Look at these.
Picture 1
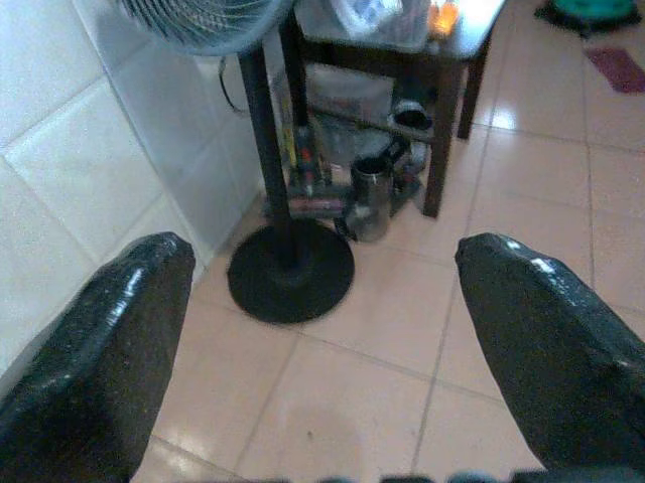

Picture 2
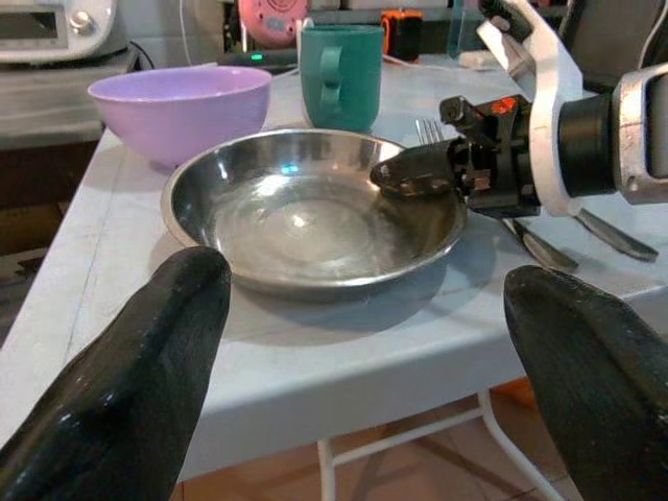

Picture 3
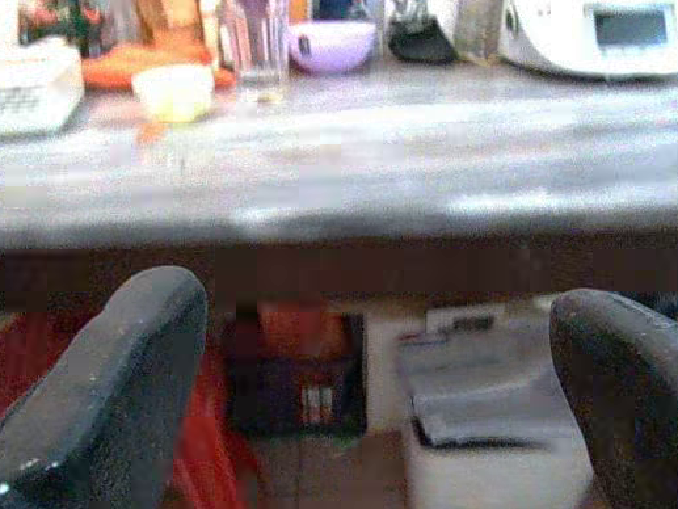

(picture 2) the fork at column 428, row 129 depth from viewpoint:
41 centimetres
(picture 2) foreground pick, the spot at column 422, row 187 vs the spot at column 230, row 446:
the spot at column 230, row 446
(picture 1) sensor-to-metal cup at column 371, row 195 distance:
89 centimetres
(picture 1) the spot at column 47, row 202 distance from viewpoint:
56 centimetres
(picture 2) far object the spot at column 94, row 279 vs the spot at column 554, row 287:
the spot at column 94, row 279
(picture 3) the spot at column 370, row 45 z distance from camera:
78 centimetres
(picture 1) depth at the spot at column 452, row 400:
76 centimetres
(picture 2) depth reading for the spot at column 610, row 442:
6 centimetres
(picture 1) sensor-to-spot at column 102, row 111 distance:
60 centimetres
